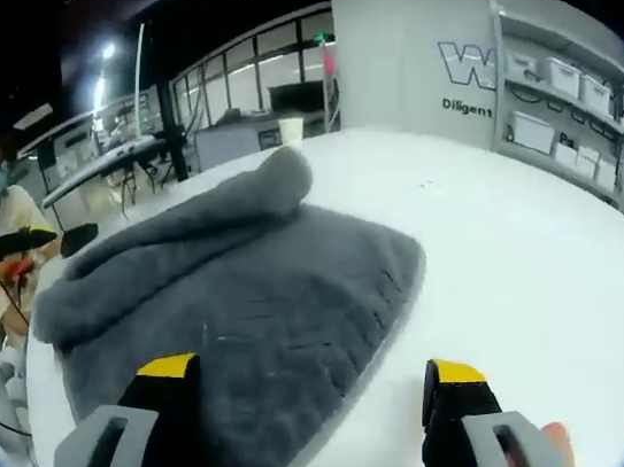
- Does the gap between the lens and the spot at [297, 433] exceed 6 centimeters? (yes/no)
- yes
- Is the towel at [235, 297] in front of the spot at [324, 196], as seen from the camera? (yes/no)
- yes
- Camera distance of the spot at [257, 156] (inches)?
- 24.3 inches
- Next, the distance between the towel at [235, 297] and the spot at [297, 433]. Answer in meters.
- 0.112 meters
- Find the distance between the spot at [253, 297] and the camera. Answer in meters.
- 0.175 meters
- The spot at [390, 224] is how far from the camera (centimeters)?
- 26.4 centimeters
